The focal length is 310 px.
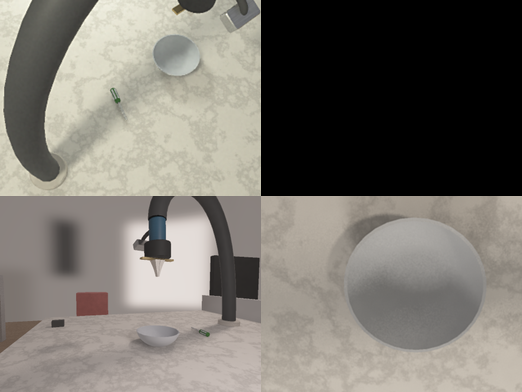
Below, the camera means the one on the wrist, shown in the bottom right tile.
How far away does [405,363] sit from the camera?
0.368 metres

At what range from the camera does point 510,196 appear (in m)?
0.291

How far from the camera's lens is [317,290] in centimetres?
34.6

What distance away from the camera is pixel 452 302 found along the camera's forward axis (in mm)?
323

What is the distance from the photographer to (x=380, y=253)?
31.2 centimetres

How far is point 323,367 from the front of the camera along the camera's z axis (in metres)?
0.380

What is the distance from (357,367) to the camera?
376 mm

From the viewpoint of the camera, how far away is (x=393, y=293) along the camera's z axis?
33.3 centimetres
